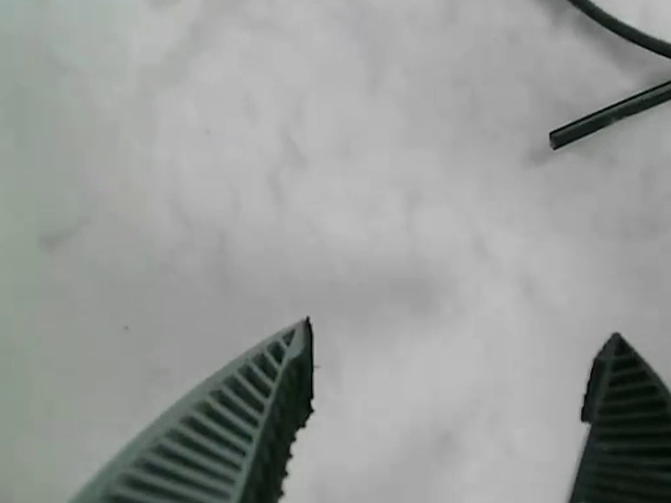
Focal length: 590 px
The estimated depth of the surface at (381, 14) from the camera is 146 mm.
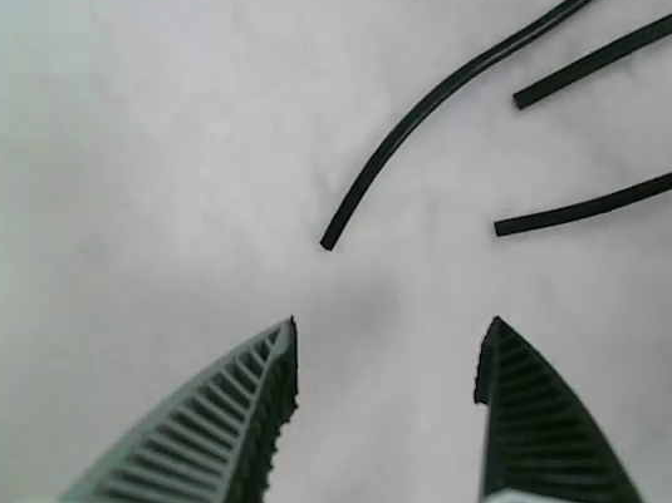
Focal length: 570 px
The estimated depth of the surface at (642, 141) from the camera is 145 mm.
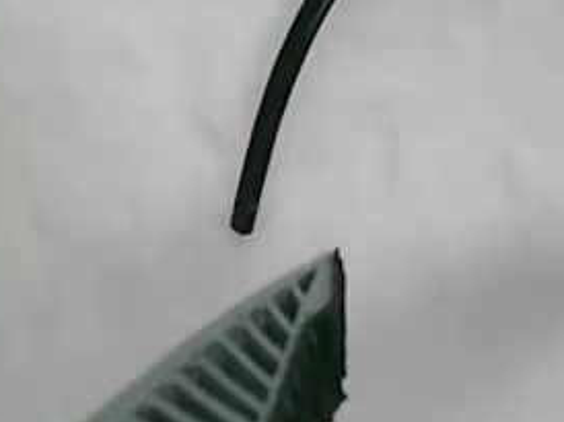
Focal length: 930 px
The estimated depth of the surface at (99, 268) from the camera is 165 mm.
